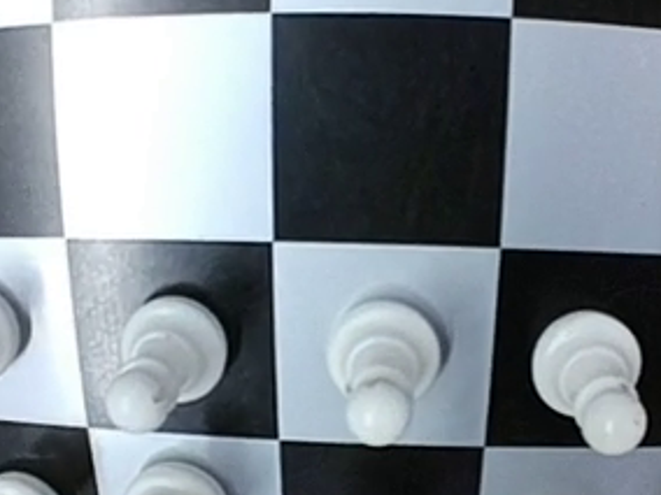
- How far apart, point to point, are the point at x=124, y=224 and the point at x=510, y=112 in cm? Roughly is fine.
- About 6 cm
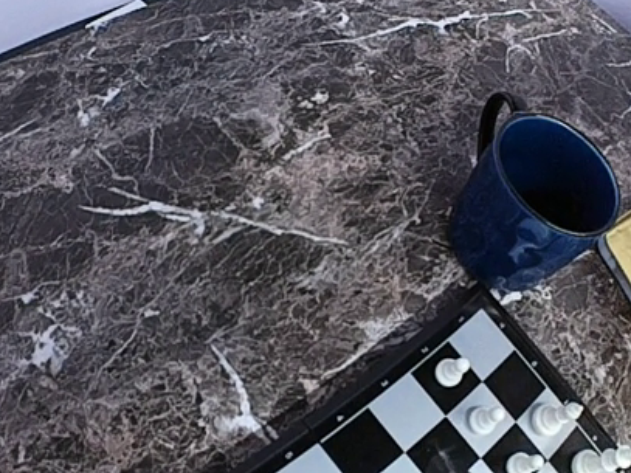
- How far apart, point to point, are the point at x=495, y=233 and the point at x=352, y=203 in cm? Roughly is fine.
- About 10 cm
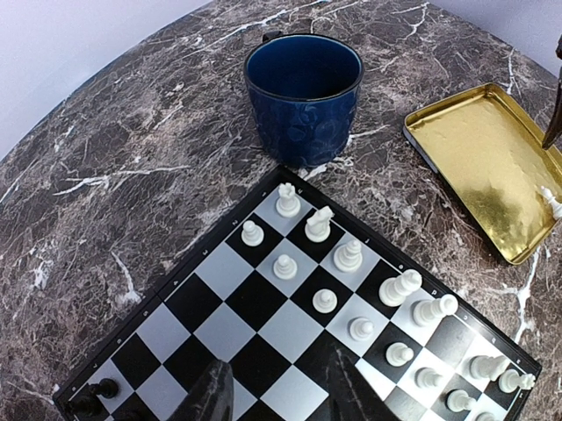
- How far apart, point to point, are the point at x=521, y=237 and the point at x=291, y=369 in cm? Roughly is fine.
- About 23 cm
